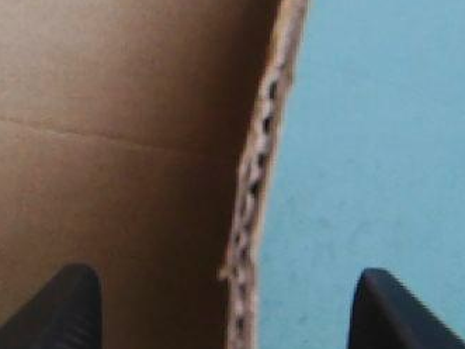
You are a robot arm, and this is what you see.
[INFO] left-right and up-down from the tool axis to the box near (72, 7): Left 0.038 metres / up 0.041 metres.
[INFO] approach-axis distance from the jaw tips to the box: 0.071 metres.
